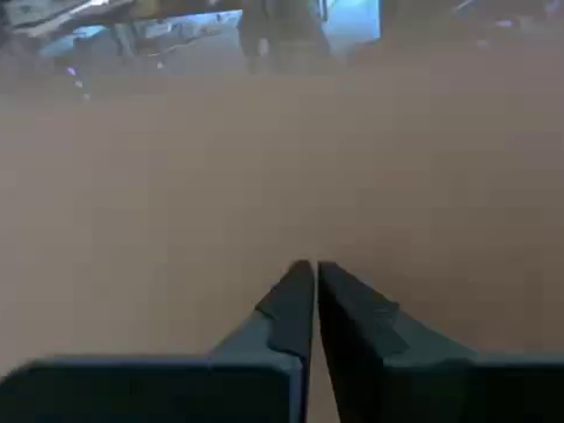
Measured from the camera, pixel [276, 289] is 83 millimeters away.
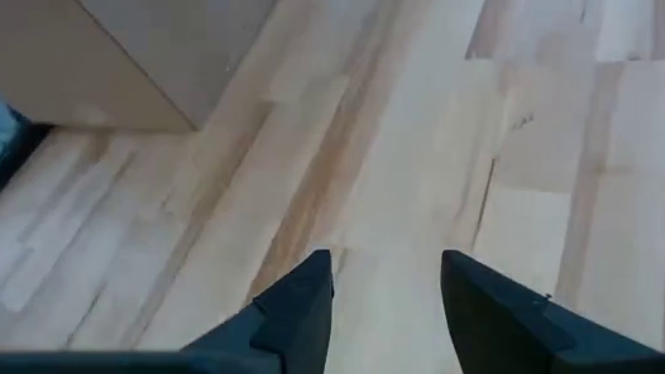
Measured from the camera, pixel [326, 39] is 393 millimeters away.
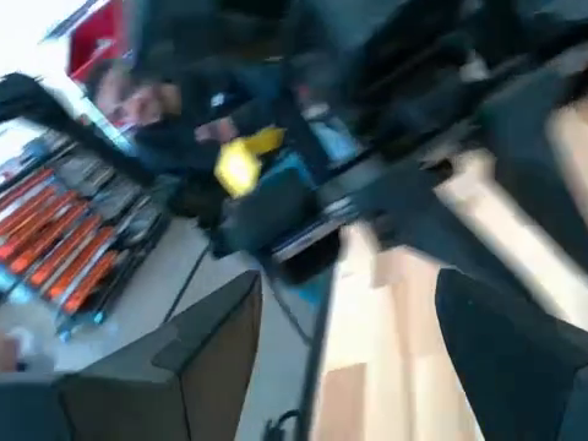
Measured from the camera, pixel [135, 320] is 2619 millimeters away.
